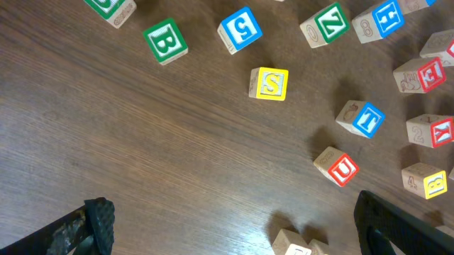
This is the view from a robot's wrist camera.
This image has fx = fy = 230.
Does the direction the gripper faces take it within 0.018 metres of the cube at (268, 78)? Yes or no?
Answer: No.
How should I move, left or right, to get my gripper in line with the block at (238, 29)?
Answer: Right.
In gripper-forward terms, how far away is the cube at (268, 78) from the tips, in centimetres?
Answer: 15.3 centimetres.
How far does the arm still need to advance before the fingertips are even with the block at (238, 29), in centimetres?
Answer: 16.1 centimetres.
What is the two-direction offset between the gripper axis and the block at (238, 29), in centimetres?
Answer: 1.1 centimetres right, 6.1 centimetres up.
